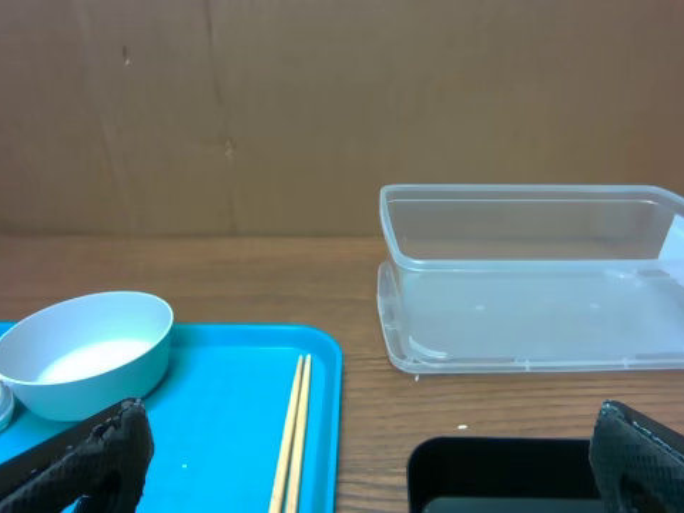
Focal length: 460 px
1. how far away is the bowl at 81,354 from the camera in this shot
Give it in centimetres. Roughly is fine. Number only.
40
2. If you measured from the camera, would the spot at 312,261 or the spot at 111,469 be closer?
spot at 111,469
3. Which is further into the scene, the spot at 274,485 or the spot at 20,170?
spot at 20,170
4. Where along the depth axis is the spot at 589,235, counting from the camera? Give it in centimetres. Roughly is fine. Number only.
51
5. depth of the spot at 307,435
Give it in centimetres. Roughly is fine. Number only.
32
